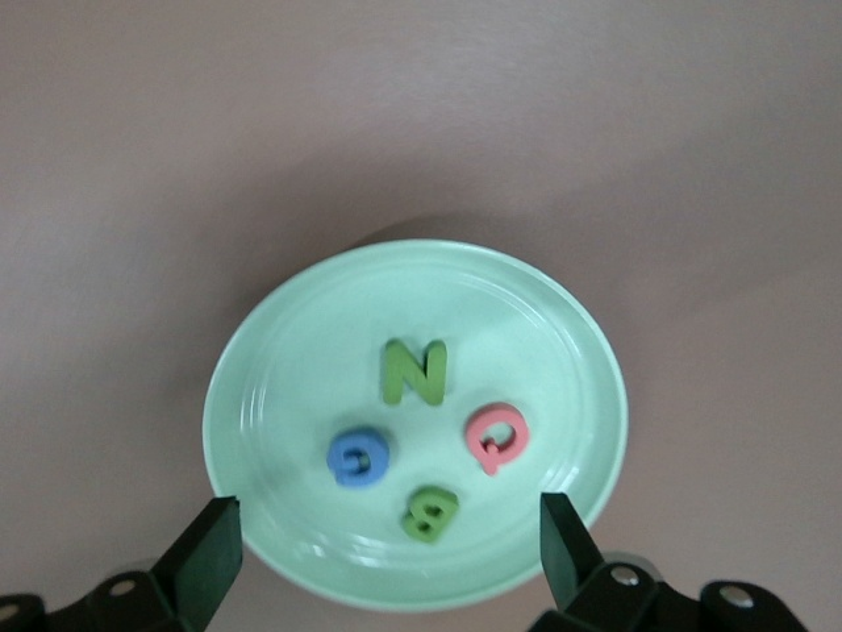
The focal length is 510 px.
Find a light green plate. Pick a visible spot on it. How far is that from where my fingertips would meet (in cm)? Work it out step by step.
Where the fingertips would meet: at (390, 503), depth ≈ 16.4 cm
Light green plate: at (296, 378), depth ≈ 24.8 cm
Ahead = object depth − fingertip depth = 24.8 − 16.4 = 8.4 cm
Right of the fingertips ≈ -5.1 cm
Down from the fingertips ≈ -3.0 cm
Distance = √(ahead² + right² + down²) = √(8.4² + (-5.1)² + (-3.0)²) = 10.3 cm
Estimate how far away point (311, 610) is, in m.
0.302
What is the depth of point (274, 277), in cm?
23.6
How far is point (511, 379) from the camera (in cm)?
25.5
